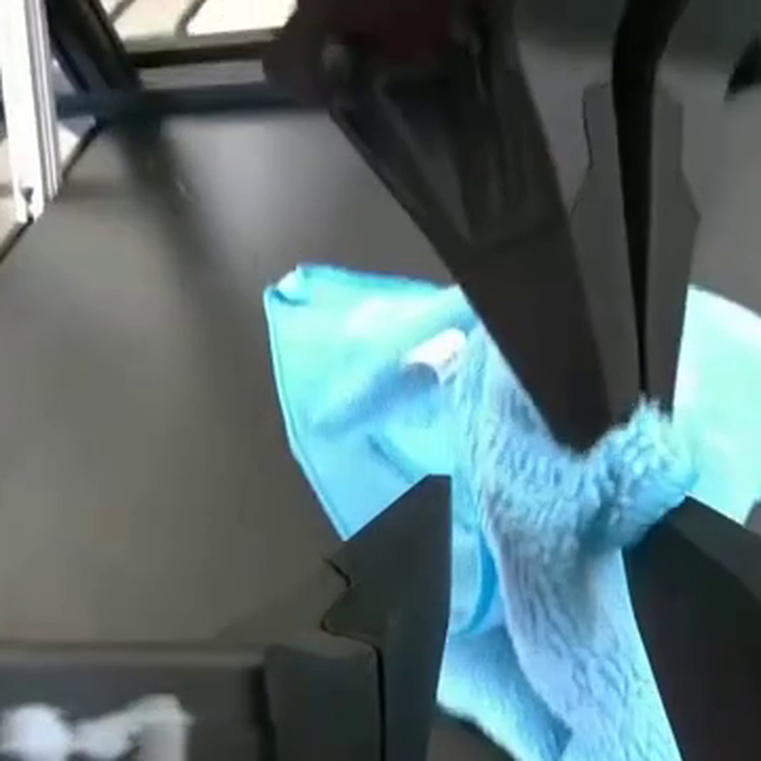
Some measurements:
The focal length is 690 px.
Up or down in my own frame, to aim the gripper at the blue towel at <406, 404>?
down

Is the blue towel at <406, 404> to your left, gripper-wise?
Yes

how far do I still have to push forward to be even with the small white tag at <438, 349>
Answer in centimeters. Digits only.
16.1

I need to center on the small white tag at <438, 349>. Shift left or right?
left

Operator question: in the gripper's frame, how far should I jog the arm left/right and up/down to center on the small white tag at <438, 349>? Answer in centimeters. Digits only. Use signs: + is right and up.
[-2.2, -2.6]

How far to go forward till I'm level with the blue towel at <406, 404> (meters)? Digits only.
0.153

